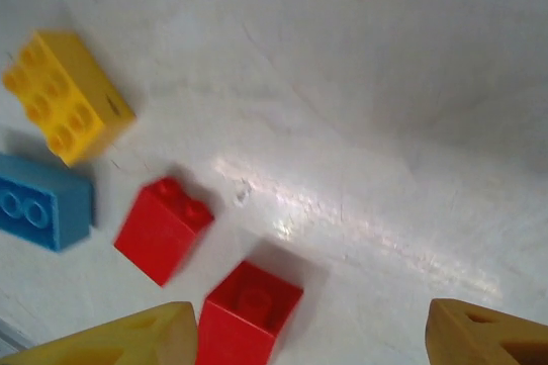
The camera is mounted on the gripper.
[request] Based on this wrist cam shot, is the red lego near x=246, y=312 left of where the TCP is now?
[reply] Yes
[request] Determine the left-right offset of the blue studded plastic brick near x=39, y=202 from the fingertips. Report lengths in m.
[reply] 0.123 left
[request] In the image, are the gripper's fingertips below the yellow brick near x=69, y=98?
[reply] Yes
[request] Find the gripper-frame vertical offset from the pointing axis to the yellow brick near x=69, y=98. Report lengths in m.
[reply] 0.029 up
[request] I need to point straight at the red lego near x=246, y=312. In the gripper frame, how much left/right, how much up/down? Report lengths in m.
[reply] 0.024 left and 0.042 down
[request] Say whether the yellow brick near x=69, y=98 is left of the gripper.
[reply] Yes
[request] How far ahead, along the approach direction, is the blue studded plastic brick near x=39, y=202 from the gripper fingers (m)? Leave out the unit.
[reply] 0.088
